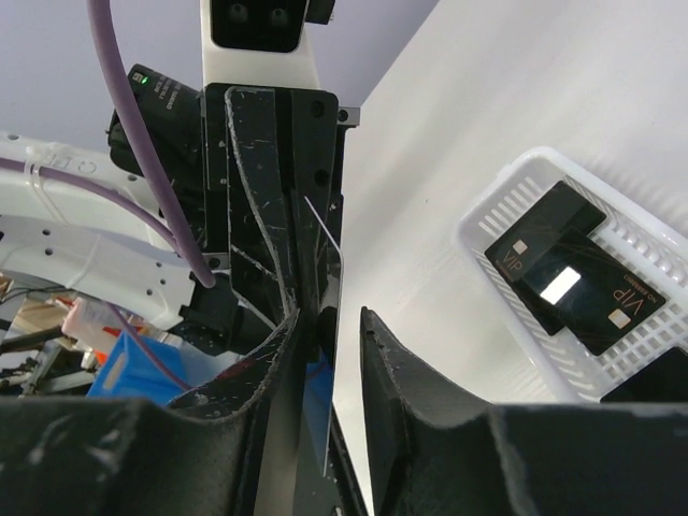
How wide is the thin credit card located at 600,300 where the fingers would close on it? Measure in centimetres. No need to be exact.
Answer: 5 cm
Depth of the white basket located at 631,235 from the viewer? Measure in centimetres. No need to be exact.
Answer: 28 cm
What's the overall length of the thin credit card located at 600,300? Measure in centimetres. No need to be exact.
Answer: 8 cm
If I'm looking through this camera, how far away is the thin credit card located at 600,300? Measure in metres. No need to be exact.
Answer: 0.28 m
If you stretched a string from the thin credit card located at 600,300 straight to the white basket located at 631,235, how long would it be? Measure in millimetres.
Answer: 49 mm
